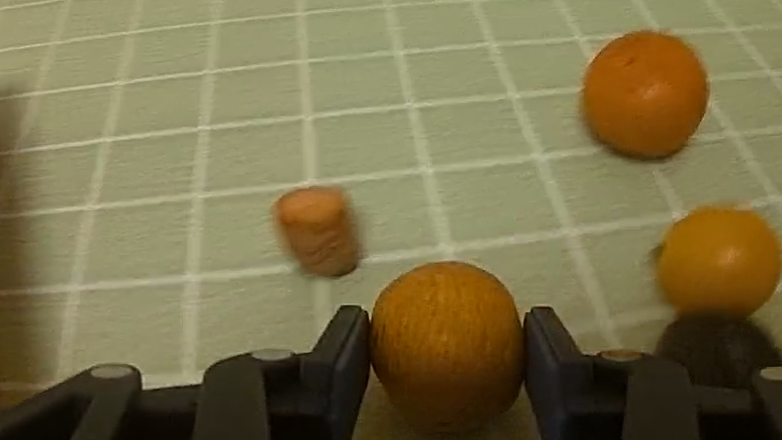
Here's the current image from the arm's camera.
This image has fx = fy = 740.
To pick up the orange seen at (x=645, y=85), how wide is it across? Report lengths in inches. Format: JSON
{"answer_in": 1.7}
